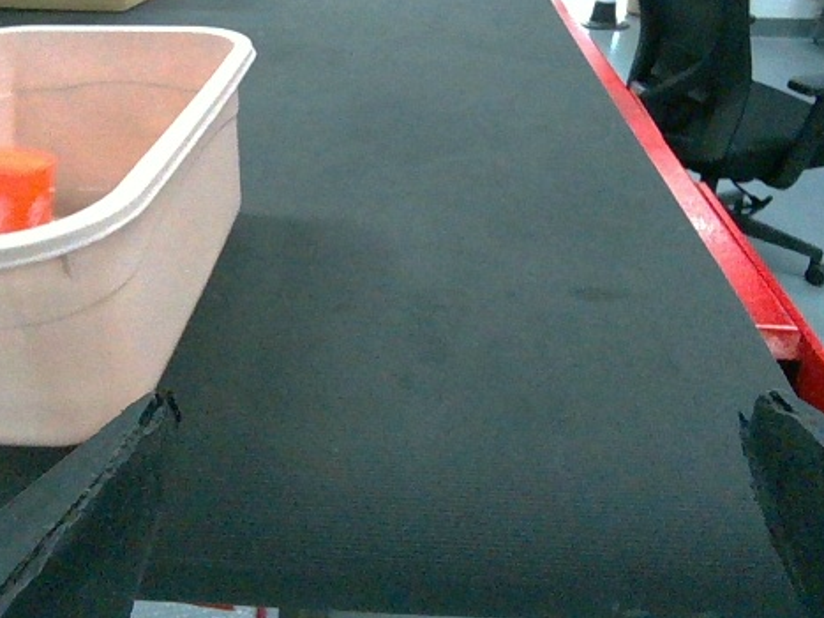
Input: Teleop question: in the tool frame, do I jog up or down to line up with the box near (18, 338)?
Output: down
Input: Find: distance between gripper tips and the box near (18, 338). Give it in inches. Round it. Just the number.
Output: 11
